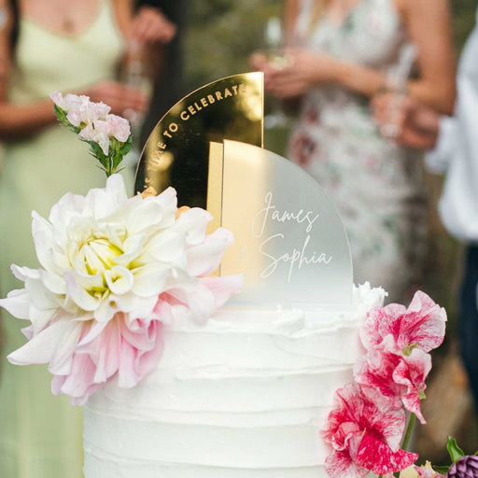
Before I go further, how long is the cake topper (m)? 0.130 m
